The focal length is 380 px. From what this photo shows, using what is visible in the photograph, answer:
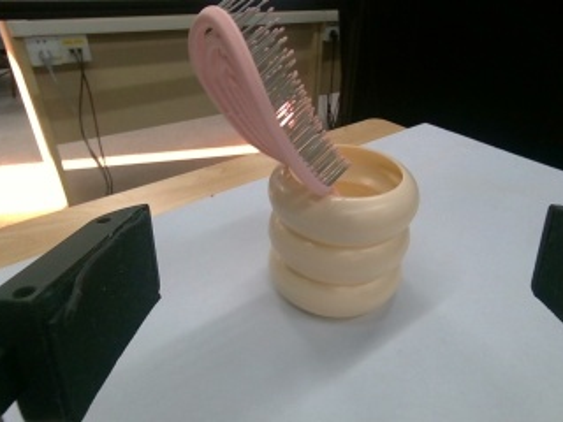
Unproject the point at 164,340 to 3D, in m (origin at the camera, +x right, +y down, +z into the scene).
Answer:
(-0.078, 0.087, 0.261)

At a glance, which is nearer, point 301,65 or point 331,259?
point 331,259

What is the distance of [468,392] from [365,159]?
0.170m

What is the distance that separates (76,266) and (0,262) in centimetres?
34.4

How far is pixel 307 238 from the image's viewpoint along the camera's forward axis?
245mm

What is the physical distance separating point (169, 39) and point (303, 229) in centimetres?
141.7

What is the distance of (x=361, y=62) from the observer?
4.689 feet

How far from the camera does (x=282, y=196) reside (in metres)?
0.241

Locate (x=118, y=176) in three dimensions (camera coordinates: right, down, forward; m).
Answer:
(-0.760, -0.161, 1.838)

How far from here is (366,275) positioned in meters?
0.249

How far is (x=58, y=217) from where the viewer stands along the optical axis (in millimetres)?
416

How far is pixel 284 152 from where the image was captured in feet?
0.638

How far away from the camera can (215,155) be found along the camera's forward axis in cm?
204.3

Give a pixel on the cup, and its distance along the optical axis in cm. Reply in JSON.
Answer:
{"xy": [342, 231], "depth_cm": 22.6}

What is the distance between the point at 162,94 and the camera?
4.924ft

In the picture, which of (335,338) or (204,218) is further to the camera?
(204,218)

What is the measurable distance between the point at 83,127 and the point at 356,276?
1414mm

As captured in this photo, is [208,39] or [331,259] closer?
[208,39]
